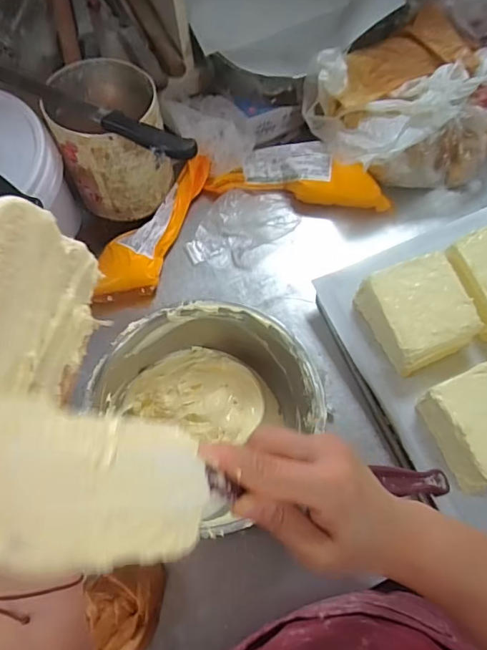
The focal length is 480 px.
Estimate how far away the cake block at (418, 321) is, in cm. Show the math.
Opposite edges: (390, 266), (445, 357)
Physical span: about 14.1 cm
Span in the image = sqrt((445 - 390)^2 + (357 - 266)^2) = 106 px
Distance from the camera = focal length * physical span / span in the image = 480 * 14.1 / 106 = 63.8 cm
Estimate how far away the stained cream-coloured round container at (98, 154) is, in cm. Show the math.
Opposite edges: (81, 59), (146, 218)
Physical span: about 24.4 cm
Span in the image = sqrt((146 - 81)^2 + (218 - 59)^2) = 172 px
Distance from the camera = focal length * physical span / span in the image = 480 * 24.4 / 172 = 68.1 cm
